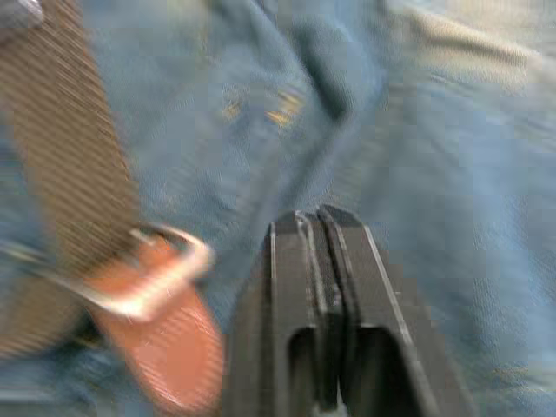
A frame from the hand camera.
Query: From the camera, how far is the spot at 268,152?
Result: 0.19 m
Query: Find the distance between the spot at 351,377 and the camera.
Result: 0.06 m
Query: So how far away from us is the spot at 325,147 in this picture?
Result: 0.19 m
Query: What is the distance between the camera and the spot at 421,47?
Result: 0.24 m
